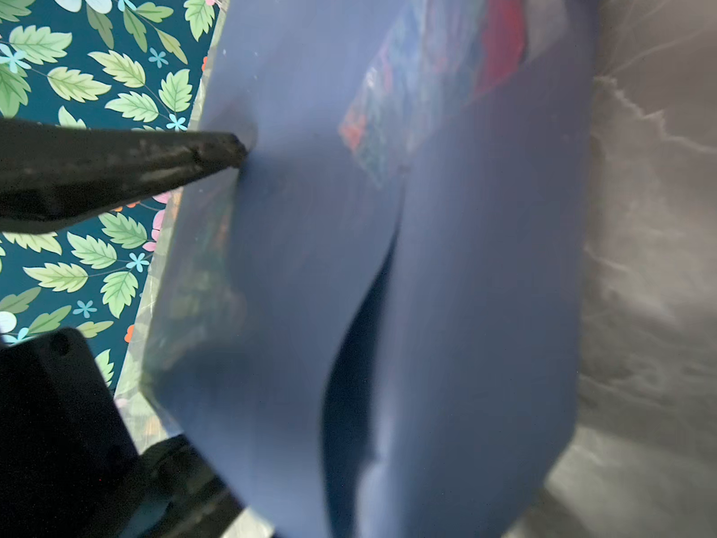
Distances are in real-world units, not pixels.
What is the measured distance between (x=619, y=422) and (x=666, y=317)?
2.8 centimetres

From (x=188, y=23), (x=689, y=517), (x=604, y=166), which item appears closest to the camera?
(x=689, y=517)

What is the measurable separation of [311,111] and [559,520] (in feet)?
0.386

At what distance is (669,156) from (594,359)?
5.7 cm

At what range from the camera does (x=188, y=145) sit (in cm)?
7.8

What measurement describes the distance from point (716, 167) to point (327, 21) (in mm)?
101

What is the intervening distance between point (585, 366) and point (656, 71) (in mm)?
84

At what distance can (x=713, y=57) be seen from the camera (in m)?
0.072

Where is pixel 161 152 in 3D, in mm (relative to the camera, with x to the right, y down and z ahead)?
(-47, -26, 74)

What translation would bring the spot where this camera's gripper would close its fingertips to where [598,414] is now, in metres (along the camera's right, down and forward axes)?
(0.060, -0.010, -0.017)

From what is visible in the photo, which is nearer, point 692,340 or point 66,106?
point 692,340

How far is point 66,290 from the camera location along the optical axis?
0.540 metres

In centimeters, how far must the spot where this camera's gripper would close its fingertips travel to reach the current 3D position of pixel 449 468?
6.1

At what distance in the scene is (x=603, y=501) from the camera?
75 mm

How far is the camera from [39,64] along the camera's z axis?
478 millimetres

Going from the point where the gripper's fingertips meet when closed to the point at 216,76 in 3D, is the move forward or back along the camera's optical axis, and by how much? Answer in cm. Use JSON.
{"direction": "forward", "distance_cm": 2.4}

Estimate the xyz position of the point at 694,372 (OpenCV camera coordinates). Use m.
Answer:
(0.081, 0.023, 0.066)

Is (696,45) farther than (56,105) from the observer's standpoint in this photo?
No

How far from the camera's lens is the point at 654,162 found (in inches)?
3.04

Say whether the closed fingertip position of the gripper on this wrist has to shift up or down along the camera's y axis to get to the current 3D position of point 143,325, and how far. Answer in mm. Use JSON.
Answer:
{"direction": "down", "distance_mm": 32}

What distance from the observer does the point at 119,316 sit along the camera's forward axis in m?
0.589

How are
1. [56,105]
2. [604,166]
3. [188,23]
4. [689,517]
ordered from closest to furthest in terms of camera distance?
[689,517]
[604,166]
[56,105]
[188,23]

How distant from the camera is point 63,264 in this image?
531mm

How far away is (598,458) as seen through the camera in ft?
0.252

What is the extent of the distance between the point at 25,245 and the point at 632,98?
72.7cm

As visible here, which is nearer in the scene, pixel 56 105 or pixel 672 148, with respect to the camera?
pixel 672 148

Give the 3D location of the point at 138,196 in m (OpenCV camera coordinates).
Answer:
(-0.066, -0.021, 0.094)
